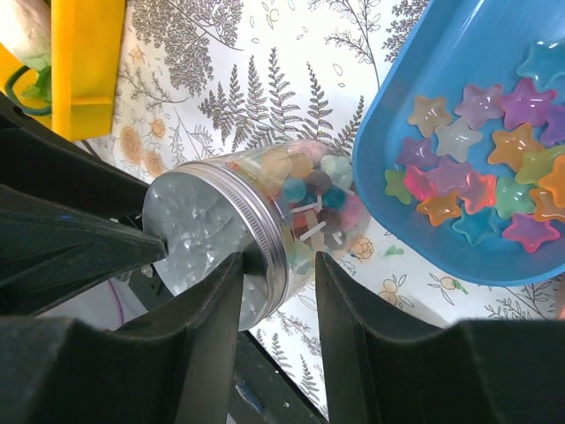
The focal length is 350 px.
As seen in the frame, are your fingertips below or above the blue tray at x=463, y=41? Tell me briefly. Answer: The fingertips appear below the blue tray at x=463, y=41 in the frame.
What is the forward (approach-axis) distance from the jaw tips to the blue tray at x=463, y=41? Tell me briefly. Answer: Around 8 cm forward.
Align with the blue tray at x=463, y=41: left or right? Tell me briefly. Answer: Looks like right.
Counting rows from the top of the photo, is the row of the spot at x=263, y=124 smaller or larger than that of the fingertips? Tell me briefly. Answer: The row number is smaller for the spot at x=263, y=124.
